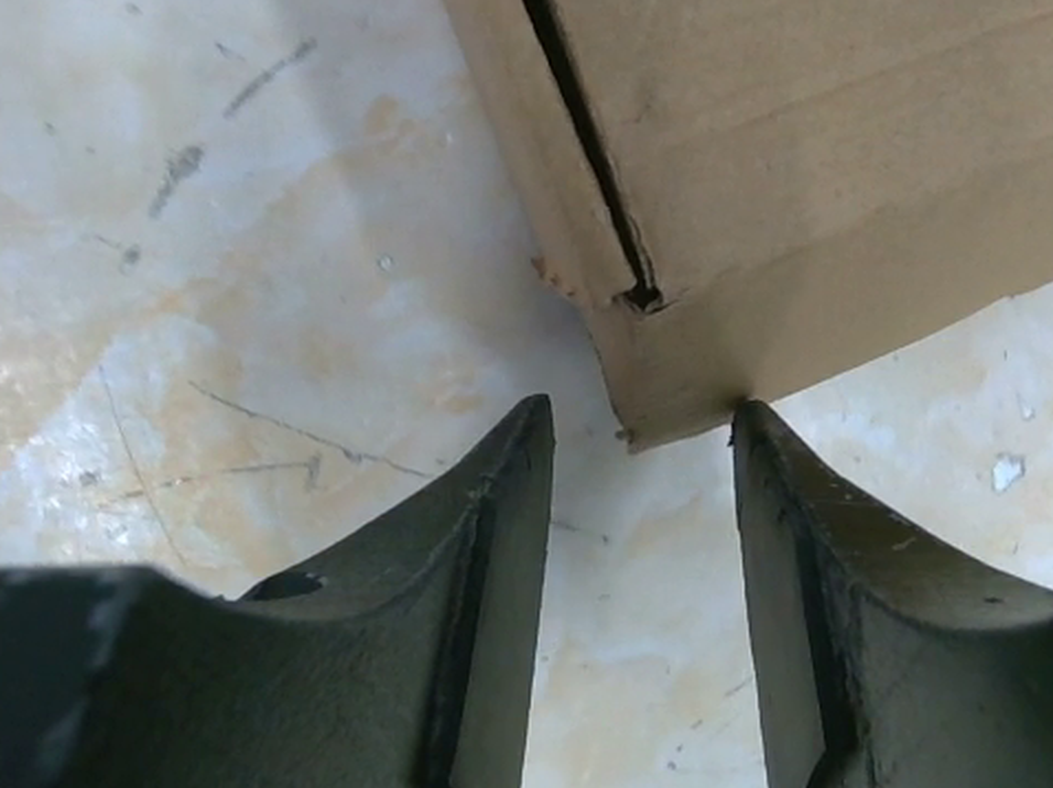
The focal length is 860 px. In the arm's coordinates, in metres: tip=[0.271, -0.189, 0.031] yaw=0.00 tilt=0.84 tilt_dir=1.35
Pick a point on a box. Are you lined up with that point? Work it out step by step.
Box: pixel (924, 49)
Where the gripper would land, going straight down: (653, 424)
Gap right in the picture ≈ 0.026 m
Gap up in the picture ≈ 0.054 m
Picture right, in the arm's axes = (cos(yaw), sin(yaw)) = (cos(0.00), sin(0.00)) = (1.000, 0.000)
Picture up, in the arm's axes = (-sin(yaw), cos(yaw)) = (0.000, 1.000)
Move = gap right × picture right + gap up × picture up = 0.026 × (1.000, 0.000) + 0.054 × (0.000, 1.000) = (0.026, 0.054) m
New position = tip + move = (0.271, -0.189) + (0.026, 0.054) = (0.297, -0.135) m
Length of the move = √(0.026² + 0.054²) = 0.060 m
Lined up (within 0.02 m)? 0.060 ≥ 0.02, so no
